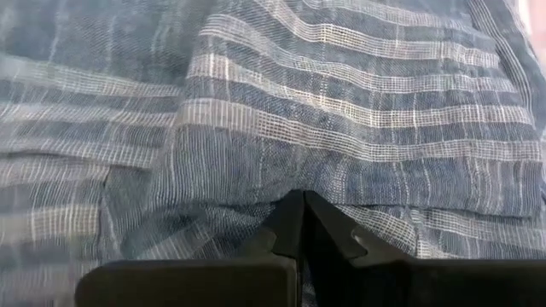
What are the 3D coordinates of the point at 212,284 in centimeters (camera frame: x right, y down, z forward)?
(-0.8, 1.7, 3.6)

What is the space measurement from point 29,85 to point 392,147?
15.2 cm

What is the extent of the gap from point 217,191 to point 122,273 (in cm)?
6.5

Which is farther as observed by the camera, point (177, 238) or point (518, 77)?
point (518, 77)

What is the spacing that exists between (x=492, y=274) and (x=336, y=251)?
3.2cm

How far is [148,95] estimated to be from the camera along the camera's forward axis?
11.8cm

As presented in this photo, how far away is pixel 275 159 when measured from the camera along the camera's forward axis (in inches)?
4.19

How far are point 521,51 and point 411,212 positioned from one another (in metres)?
0.109

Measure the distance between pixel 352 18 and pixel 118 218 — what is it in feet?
0.440

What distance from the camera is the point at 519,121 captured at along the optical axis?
12.4cm

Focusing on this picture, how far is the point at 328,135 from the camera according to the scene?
11.2cm

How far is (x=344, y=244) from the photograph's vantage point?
6.4cm

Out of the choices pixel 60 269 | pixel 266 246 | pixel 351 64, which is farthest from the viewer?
pixel 351 64

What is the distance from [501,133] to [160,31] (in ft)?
0.523

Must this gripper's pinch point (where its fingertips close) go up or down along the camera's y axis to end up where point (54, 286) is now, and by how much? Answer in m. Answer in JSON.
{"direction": "down", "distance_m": 0.025}

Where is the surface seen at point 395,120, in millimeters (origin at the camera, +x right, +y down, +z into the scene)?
(55, -17, 127)

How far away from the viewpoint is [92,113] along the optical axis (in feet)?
0.366

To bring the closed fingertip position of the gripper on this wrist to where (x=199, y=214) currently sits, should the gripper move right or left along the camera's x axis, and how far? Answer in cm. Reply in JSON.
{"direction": "left", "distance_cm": 3.8}

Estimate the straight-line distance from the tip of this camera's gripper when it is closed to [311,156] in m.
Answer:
0.020

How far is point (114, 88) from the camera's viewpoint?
0.386 feet

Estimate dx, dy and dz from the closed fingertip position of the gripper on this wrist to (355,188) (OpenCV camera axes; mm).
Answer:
(22, -7, 2)

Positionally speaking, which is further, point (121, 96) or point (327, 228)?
point (121, 96)

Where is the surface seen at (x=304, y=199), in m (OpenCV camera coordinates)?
(0.010, 0.015, 0.096)

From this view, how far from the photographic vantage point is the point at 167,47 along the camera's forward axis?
123 mm

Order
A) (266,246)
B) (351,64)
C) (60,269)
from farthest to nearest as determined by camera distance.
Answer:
1. (351,64)
2. (60,269)
3. (266,246)

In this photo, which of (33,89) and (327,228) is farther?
(33,89)

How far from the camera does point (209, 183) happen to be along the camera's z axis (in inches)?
3.94
